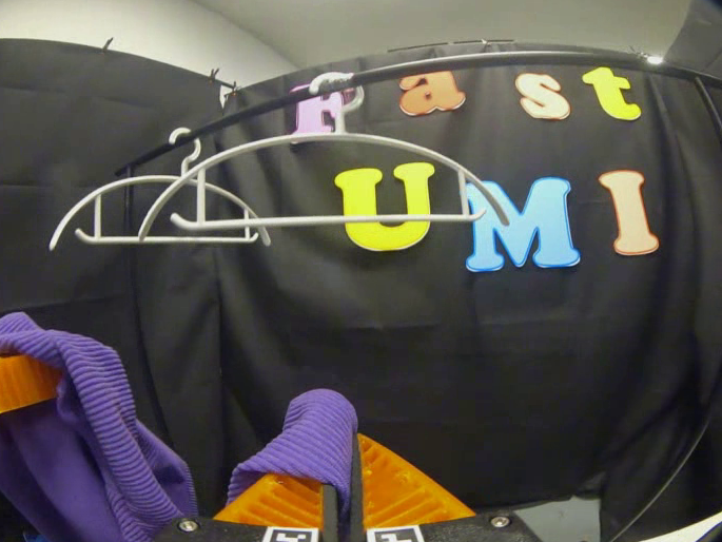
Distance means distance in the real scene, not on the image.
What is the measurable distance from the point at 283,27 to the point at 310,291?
2.519 m

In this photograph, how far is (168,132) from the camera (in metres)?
1.045

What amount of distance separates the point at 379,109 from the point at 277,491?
1.271 m

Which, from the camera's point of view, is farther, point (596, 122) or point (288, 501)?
point (596, 122)

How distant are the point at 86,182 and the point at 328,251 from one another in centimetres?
84.6

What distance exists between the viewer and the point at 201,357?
1044 mm

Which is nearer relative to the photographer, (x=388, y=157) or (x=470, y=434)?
(x=470, y=434)

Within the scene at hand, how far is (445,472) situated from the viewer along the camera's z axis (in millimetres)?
924

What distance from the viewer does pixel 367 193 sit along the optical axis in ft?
3.629

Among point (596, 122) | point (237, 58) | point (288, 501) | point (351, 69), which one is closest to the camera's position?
point (288, 501)

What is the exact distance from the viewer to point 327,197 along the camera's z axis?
1143mm

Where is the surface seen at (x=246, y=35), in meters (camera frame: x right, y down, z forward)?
(-0.929, -2.293, 2.071)

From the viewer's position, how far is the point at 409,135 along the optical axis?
3.489 ft

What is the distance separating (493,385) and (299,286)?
0.713 meters

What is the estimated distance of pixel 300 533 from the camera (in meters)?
0.061

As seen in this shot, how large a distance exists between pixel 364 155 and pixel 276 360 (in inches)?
33.63

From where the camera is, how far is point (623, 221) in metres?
0.801

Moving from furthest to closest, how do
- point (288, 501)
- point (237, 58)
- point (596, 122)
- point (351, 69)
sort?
point (237, 58)
point (351, 69)
point (596, 122)
point (288, 501)

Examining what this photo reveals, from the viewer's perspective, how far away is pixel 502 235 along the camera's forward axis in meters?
0.943

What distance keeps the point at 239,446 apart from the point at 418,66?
1.380 m

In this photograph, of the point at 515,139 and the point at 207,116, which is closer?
the point at 515,139

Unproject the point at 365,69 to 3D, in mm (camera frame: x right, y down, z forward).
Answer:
(30, -920, 1131)

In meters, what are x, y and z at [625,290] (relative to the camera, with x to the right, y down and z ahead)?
(0.812, 0.058, 0.797)
